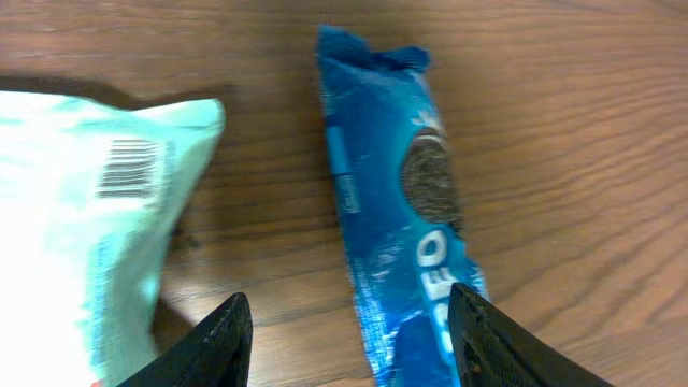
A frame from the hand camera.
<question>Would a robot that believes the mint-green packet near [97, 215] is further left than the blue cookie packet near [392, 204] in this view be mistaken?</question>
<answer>no</answer>
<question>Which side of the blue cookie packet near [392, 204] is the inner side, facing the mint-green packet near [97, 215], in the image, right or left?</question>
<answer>left</answer>
